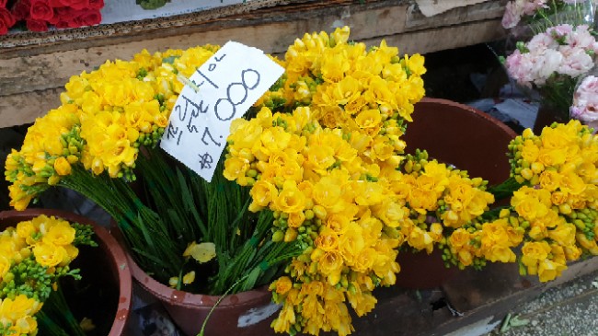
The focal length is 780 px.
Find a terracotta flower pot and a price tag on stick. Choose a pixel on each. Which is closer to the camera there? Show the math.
Terracotta flower pot: pixel (457, 150), depth: about 137.8 cm
Price tag on stick: pixel (217, 104), depth: about 95.5 cm
Depths: 95.5 < 137.8
Answer: price tag on stick
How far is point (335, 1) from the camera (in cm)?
137.7
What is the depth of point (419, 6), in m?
1.43
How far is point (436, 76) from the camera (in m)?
1.85
